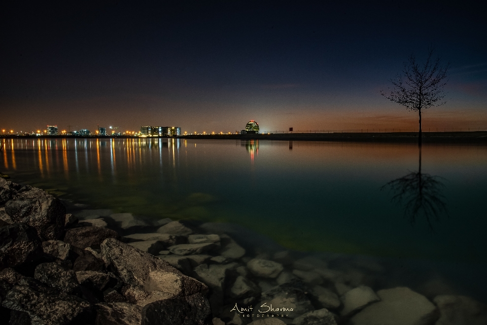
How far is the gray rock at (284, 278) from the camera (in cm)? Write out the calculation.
Endpoints: (277, 283), (292, 273)
Real size ≈ 31.4 cm
Size in pixels = √((292 − 277)² + (283 − 273)²) = 18 px
Focal length ≈ 290 px
Distance from the camera = focal length × real size ÷ size in pixels = 290 × 31.4 ÷ 18 = 505.9 cm
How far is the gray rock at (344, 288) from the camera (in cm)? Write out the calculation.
Endpoints: (339, 295), (351, 287)
Real size ≈ 24.6 cm
Size in pixels = √((351 − 339)² + (295 − 287)²) = 14 px
Distance from the camera = focal length × real size ÷ size in pixels = 290 × 24.6 ÷ 14 = 509.6 cm
